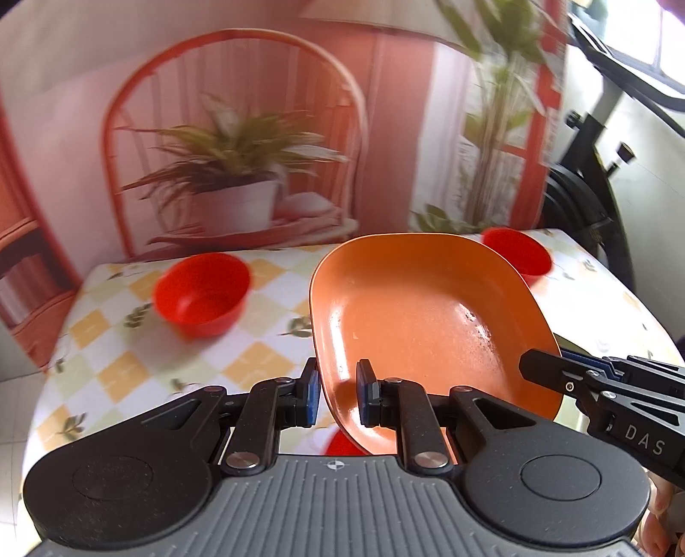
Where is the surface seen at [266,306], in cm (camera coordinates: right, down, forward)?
(-8.3, 2.0, 38.1)

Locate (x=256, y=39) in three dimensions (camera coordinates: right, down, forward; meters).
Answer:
(-0.102, -0.322, 0.310)

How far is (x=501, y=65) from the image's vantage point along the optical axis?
0.439m

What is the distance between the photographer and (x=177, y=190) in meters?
0.437

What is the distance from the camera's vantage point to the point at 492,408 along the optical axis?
80 millimetres

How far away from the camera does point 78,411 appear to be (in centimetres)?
24.7

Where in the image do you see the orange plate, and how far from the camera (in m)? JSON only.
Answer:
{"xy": [420, 317], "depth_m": 0.189}

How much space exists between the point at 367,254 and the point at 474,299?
7.7 cm

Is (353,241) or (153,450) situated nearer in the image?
(153,450)

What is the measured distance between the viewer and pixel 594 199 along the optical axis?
0.603m

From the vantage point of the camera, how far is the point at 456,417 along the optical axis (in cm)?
8.4

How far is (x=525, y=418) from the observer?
6.8 centimetres

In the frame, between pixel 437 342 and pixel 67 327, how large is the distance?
463mm

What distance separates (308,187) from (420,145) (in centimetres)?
21.8

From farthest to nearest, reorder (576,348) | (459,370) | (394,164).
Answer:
(394,164), (576,348), (459,370)

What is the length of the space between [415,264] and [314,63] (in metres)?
0.349

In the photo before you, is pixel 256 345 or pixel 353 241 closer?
pixel 353 241

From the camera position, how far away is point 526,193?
2.144 feet
